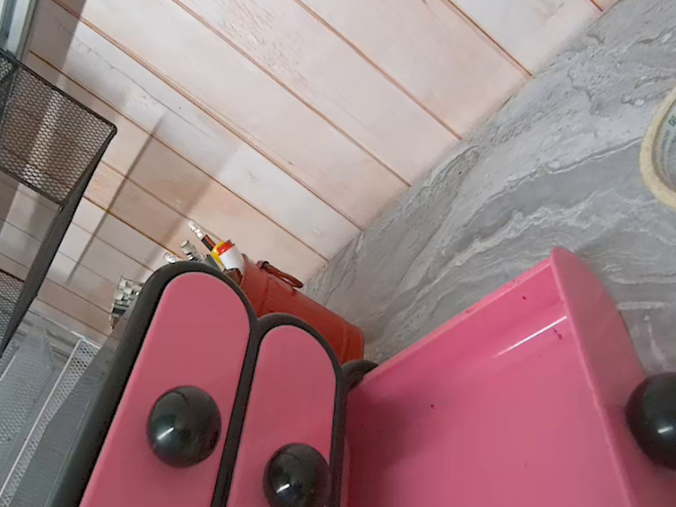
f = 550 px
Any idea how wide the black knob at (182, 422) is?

Approx. 2.9 cm.

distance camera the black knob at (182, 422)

Approx. 22.0 cm.

